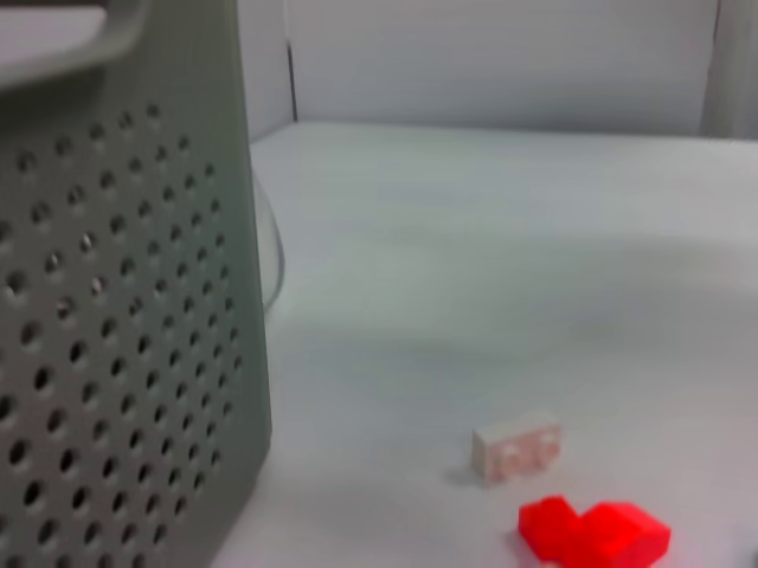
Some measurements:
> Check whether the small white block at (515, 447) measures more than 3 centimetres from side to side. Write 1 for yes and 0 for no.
0
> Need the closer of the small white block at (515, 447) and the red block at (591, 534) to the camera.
The red block
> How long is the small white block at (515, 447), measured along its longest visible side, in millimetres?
Around 33 millimetres
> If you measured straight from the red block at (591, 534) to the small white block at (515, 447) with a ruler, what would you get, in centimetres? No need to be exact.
Around 5 centimetres
